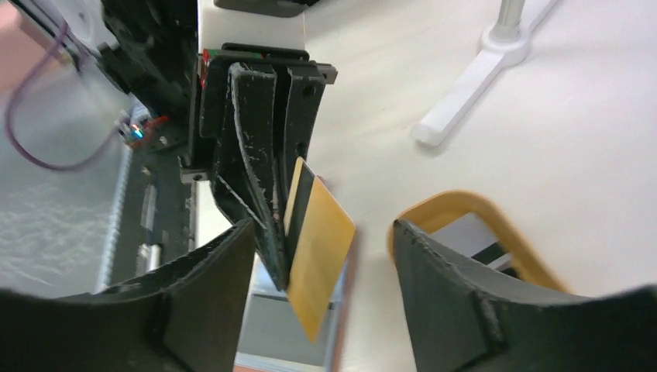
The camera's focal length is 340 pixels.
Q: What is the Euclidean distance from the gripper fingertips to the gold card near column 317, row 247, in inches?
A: 0.6
